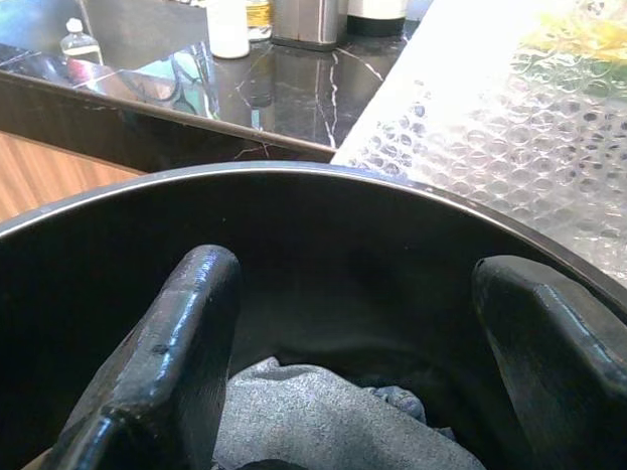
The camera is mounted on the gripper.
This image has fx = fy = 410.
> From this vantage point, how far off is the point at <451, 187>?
206 mm
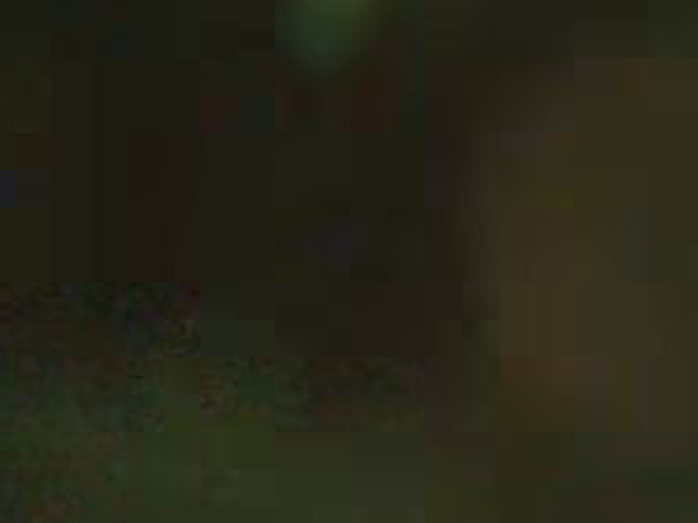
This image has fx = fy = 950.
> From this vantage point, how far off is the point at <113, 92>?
78 mm
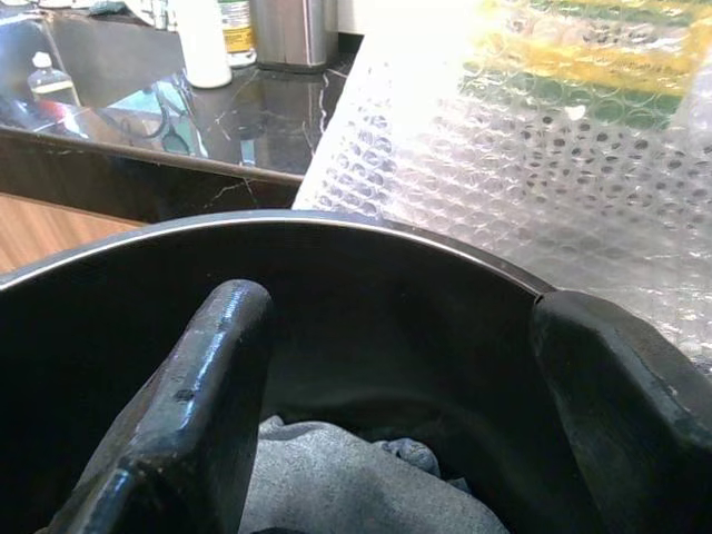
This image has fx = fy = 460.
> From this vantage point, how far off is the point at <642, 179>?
173 mm
